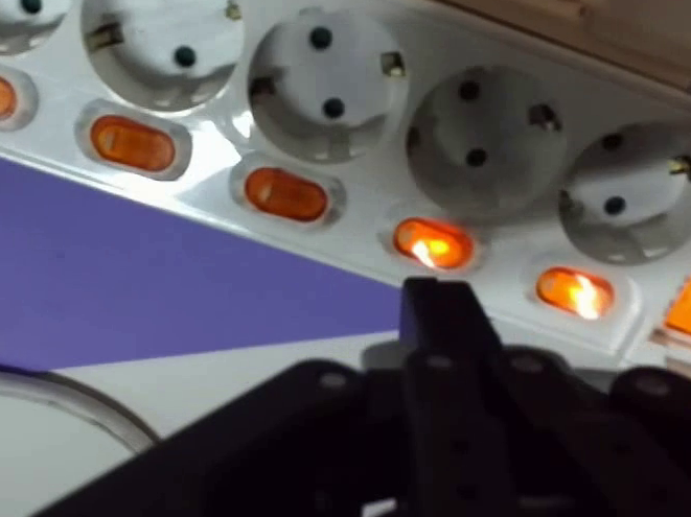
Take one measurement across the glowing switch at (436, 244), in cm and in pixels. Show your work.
Real span ≈ 2.3 cm
Endpoints: (394, 230), (475, 257)
Apparent span = √((475 - 394)² + (257 - 230)²) = 85 px
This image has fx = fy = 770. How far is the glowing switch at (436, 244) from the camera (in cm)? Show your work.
Distance = focal length × real span / apparent span = 770 × 2.3 / 85 = 20.8 cm
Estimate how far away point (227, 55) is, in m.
0.197
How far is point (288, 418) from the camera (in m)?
0.110
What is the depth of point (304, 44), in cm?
19.4
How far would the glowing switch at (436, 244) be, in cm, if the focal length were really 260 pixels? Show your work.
Distance = focal length × real span / apparent span = 260 × 2.3 / 85 = 7.0 cm
